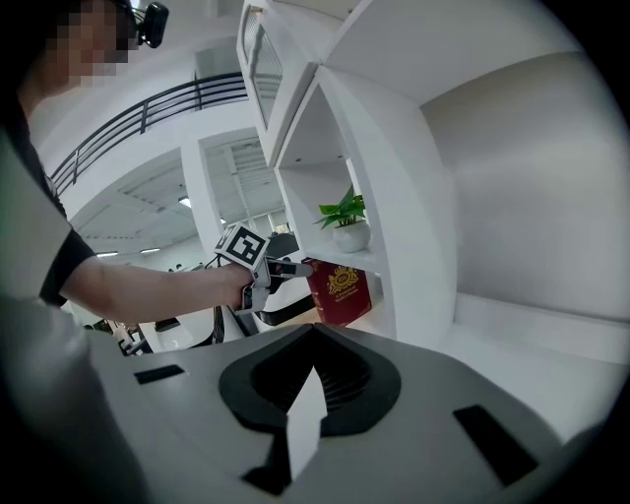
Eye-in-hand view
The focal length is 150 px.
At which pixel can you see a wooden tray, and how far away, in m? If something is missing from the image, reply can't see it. can't see it
How far is it from the point at [276, 140] over to the book at pixel [340, 291]? If something is missing from the image, reply can't see it. 0.392 m
What is the depth value of the point at [430, 247]? 0.183 m
Distance of the point at [416, 339] from the lens? 0.189 m
